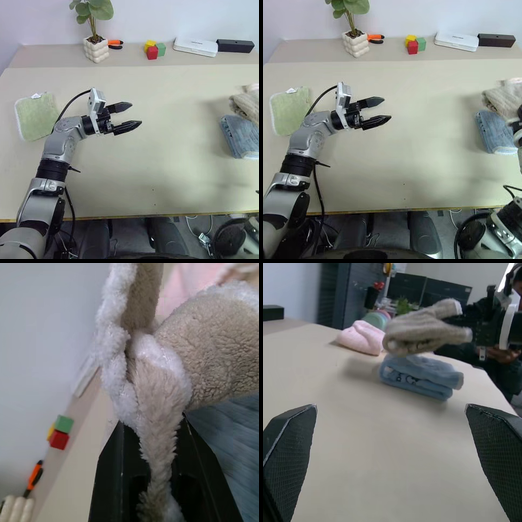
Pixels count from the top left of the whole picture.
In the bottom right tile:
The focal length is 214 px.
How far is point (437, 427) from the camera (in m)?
0.296
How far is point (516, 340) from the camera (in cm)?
30.1
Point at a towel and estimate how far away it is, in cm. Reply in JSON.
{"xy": [428, 327], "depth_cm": 32.1}
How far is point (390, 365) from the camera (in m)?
0.387
